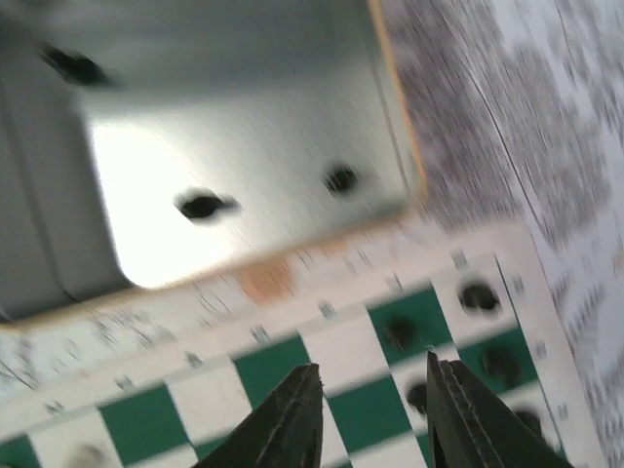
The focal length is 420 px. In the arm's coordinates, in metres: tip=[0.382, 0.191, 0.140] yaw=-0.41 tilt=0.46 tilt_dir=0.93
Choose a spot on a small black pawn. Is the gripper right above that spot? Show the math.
Small black pawn: at (478, 297)
Spot straight below the gripper: (360, 303)
Gap right in the image: about 0.062 m
Gap up in the image: about 0.002 m
Image right, in the arm's axes = (cos(yaw), sin(yaw)) = (cos(-0.41), sin(-0.41)) = (0.917, -0.399)
Image up, in the arm's axes = (-sin(yaw), cos(yaw)) = (0.399, 0.917)
Move = gap right * image right + gap up * image up = 0.062 * (0.917, -0.399) + 0.002 * (0.399, 0.917) = (0.058, -0.023) m
Target = tip + move = (0.382, 0.191) + (0.058, -0.023) = (0.440, 0.168) m
Length of the move = sqrt(0.058^2 + (-0.023)^2) = 0.062 m
Lined up (within 0.02 m)? 0.062 >= 0.02, so no
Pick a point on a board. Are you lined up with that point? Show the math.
Board: at (156, 407)
Spot straight below the gripper: (360, 303)
Gap right in the image: about -0.107 m
Gap up in the image: about -0.052 m
Image right, in the arm's axes = (cos(yaw), sin(yaw)) = (cos(-0.41), sin(-0.41)) = (0.917, -0.399)
Image up, in the arm's axes = (-sin(yaw), cos(yaw)) = (0.399, 0.917)
Move = gap right * image right + gap up * image up = -0.107 * (0.917, -0.399) + (-0.052) * (0.399, 0.917) = (-0.119, -0.005) m
Target = tip + move = (0.382, 0.191) + (-0.119, -0.005) = (0.263, 0.186) m
Length of the move = sqrt((-0.119)^2 + (-0.005)^2) = 0.119 m
Lined up (within 0.02 m)? 0.119 >= 0.02, so no
